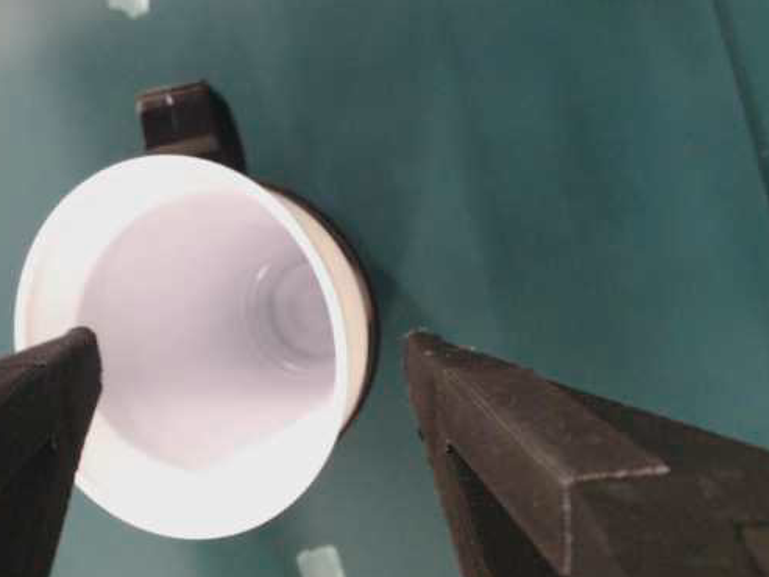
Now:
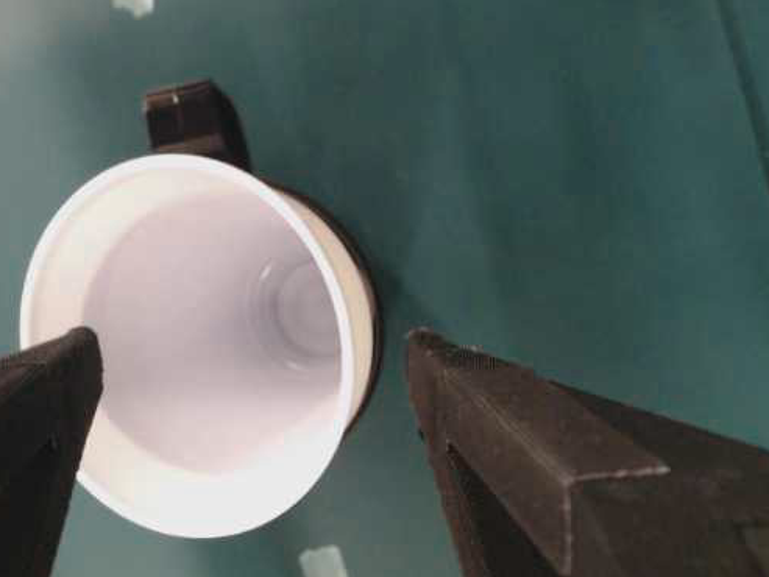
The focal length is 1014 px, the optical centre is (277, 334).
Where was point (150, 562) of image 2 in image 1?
[148, 563]
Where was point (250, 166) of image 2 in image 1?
[245, 166]
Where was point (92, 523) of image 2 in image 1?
[91, 524]
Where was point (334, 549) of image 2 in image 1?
[332, 550]
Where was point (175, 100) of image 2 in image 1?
[169, 101]
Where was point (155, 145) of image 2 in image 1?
[150, 146]
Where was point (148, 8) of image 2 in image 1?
[144, 9]
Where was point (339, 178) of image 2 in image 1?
[335, 179]
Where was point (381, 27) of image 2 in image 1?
[377, 27]
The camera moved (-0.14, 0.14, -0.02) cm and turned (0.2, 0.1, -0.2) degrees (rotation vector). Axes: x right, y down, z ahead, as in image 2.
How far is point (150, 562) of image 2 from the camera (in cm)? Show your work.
Same point in image 1: (148, 563)
Lens distortion: small
Without the rotation = (148, 563) rotated by (-0.2, -0.1, 0.2) degrees = (145, 566)
Disparity in x = 145 - 150 = -5 px, too small to triangulate
Depth: about 31.7 cm
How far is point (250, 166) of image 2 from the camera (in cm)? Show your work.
Same point in image 1: (245, 166)
Lens distortion: small
Without the rotation = (245, 166) rotated by (-0.2, -0.1, 0.2) degrees = (244, 170)
Disparity in x = 244 - 250 = -6 px, too small to triangulate
Depth: about 29.6 cm
